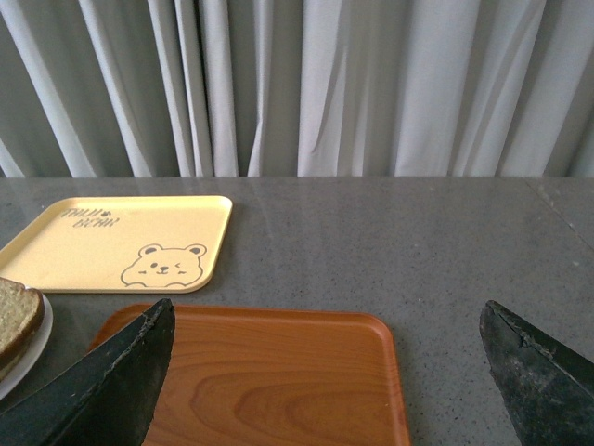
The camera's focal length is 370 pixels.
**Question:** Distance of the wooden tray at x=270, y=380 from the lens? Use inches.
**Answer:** The camera is 13.6 inches from the wooden tray at x=270, y=380.

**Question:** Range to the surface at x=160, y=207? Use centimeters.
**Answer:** Roughly 62.2 centimeters from the viewpoint.

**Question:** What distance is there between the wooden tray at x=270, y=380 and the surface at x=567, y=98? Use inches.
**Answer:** Looks like 24.1 inches.

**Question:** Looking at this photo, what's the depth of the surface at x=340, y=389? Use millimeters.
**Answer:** It's 336 millimeters away.

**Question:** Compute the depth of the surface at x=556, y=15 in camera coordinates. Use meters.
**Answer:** 0.526 meters.

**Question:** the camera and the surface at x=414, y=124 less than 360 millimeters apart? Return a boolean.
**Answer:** false

